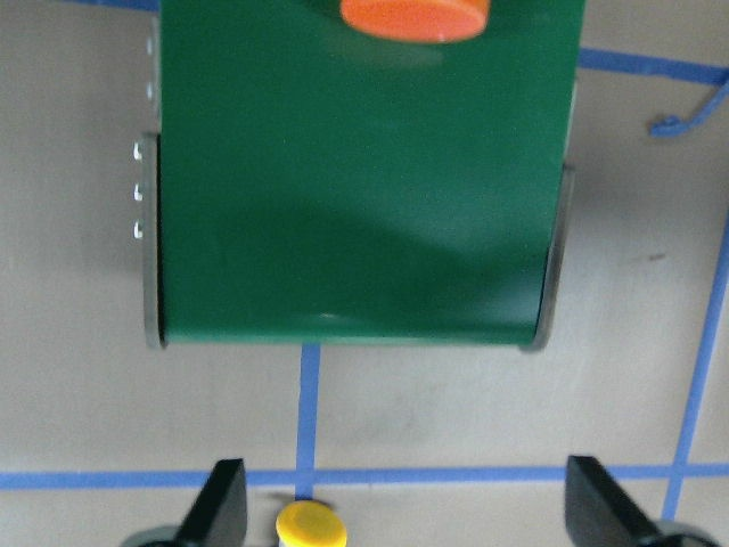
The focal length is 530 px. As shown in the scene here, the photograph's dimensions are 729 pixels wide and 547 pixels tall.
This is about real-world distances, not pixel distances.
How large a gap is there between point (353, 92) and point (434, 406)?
18.6 cm

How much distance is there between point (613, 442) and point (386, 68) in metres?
0.27

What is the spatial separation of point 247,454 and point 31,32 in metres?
0.23

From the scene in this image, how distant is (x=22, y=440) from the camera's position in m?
0.27

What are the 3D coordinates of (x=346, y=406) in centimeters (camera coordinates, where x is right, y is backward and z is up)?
(-1.3, -29.4, -7.4)

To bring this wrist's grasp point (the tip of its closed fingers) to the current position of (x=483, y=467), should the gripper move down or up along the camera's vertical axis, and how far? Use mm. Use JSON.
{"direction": "down", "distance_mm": 59}

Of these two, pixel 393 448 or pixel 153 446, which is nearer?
pixel 153 446

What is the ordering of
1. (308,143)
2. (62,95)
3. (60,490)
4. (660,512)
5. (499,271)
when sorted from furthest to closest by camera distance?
1. (660,512)
2. (60,490)
3. (62,95)
4. (499,271)
5. (308,143)

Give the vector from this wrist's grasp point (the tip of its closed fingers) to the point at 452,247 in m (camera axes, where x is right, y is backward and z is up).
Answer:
(0.021, -0.047, 0.068)

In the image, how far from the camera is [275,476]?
29.6cm

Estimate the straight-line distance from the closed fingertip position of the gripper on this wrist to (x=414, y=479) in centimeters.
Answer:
16.3

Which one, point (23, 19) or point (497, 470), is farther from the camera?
point (497, 470)

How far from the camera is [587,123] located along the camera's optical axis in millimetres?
282

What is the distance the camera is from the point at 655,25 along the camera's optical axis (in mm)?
276

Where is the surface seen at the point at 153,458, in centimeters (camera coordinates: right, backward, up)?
(-11.6, -28.3, -10.0)

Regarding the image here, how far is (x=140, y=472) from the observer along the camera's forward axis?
0.930 ft

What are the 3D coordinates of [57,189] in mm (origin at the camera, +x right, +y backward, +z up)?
(-147, -248, 39)

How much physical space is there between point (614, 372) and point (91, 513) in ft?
1.01

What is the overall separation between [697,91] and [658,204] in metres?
0.06

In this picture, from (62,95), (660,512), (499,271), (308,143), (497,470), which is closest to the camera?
(308,143)

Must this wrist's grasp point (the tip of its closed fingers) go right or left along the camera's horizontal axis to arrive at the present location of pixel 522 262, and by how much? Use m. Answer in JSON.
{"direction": "right", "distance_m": 0.050}

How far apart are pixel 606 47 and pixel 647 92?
0.03 m

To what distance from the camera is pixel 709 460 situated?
0.34 meters

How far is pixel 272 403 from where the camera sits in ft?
0.94

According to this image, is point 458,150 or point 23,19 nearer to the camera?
point 458,150

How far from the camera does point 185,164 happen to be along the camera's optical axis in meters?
0.19

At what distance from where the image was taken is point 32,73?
236 millimetres
